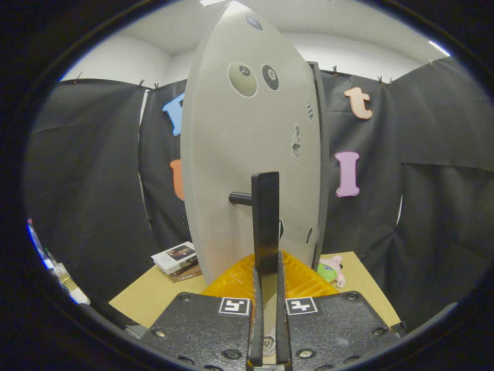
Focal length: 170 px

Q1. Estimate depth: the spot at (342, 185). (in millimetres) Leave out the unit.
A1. 332

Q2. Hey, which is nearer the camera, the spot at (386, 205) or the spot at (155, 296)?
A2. spot at (155, 296)

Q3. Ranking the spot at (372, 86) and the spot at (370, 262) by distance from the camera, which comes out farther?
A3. spot at (370, 262)

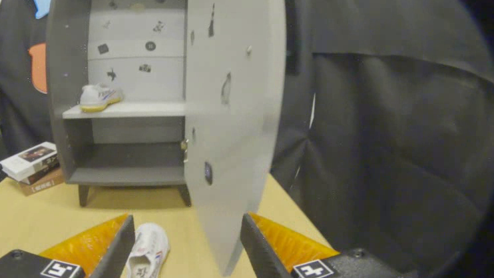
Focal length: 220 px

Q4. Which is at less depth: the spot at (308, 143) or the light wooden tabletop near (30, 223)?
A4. light wooden tabletop near (30, 223)

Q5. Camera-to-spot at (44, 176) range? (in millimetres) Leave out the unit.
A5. 207

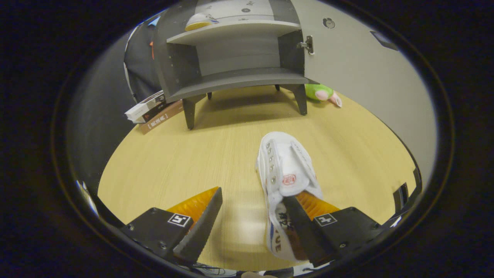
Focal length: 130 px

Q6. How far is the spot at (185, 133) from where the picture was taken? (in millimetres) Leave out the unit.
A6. 346

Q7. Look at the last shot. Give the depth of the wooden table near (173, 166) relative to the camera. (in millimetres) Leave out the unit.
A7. 249

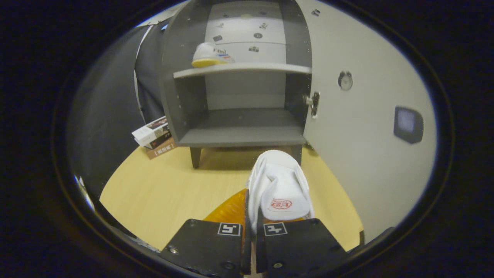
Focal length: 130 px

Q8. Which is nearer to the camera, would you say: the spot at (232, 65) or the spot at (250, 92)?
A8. spot at (232, 65)

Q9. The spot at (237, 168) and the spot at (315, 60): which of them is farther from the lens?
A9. spot at (237, 168)

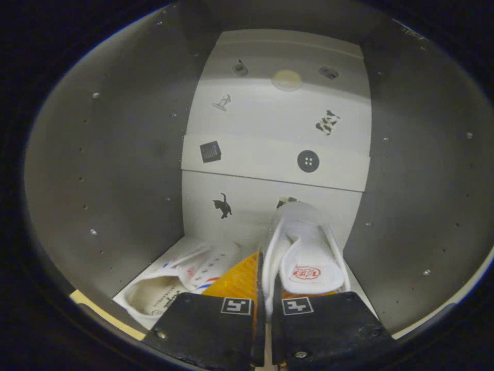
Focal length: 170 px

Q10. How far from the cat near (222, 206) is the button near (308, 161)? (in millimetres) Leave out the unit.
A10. 180

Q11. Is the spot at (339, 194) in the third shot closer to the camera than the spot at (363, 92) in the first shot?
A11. Yes.

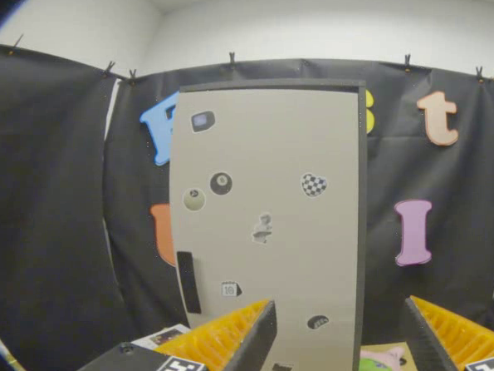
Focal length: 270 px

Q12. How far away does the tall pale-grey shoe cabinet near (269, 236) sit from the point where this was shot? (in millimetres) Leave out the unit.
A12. 498

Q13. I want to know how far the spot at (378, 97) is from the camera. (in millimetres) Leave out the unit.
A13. 1036

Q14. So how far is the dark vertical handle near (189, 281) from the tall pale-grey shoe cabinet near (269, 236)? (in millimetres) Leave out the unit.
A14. 201

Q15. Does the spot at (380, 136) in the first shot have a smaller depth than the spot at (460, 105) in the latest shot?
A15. Yes.

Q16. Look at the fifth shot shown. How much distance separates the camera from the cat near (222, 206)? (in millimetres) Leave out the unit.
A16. 306

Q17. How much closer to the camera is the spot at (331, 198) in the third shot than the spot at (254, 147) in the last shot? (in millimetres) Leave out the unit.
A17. 357

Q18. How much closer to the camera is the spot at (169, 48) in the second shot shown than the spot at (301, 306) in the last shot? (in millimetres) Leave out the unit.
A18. 208

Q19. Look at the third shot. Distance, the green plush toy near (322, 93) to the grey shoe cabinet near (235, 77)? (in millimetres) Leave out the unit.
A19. 284

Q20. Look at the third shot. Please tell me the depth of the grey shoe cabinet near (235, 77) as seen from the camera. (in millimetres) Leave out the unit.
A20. 286

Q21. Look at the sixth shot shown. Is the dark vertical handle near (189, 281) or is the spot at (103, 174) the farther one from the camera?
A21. spot at (103, 174)

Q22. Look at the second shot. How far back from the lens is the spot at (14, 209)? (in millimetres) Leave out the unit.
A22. 147

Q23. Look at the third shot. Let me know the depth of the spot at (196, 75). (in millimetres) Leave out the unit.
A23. 387

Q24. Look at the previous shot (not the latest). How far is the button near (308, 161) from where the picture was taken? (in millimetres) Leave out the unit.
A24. 273

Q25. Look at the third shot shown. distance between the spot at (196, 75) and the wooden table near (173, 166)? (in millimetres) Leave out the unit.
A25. 388

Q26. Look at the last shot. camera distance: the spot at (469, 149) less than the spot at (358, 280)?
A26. No.

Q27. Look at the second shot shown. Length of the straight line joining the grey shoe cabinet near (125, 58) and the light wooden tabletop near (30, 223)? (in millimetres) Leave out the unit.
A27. 291

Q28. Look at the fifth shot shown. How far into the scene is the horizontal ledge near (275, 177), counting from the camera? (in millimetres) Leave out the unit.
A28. 285

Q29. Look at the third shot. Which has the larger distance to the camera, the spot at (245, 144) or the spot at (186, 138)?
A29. spot at (186, 138)

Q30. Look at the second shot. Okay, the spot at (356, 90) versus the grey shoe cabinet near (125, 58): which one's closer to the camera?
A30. grey shoe cabinet near (125, 58)

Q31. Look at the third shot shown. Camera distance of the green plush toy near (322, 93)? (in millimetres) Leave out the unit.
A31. 342

